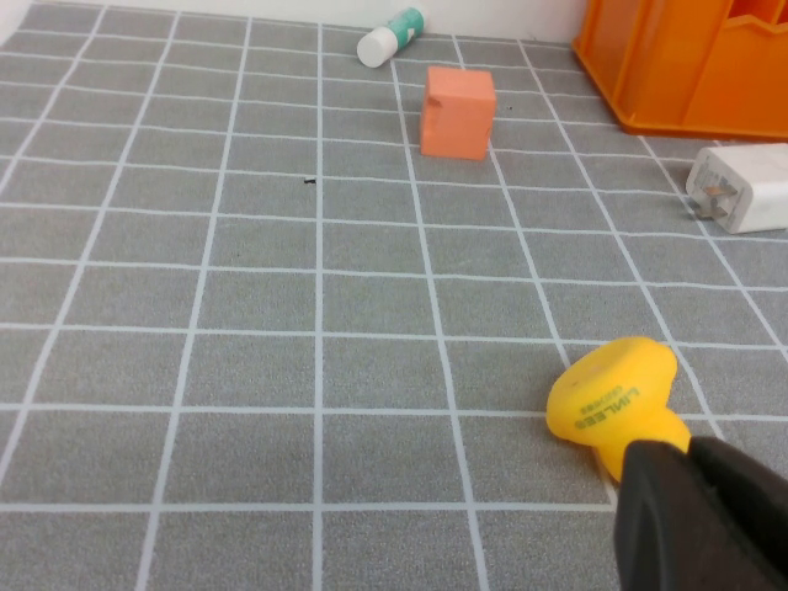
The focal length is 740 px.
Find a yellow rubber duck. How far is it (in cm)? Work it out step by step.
Position in the image: (616, 400)
Edges: (557, 437), (671, 387)
Apparent size = sqrt((671 - 557)^2 + (437 - 387)^2) = 124 px
Physical size ≈ 4.0 cm
Depth = focal length * physical size / apparent size = 740 * 4.0 / 124 = 23.9 cm
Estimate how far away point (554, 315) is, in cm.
31.8
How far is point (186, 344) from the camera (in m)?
0.282
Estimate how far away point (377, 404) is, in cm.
26.8
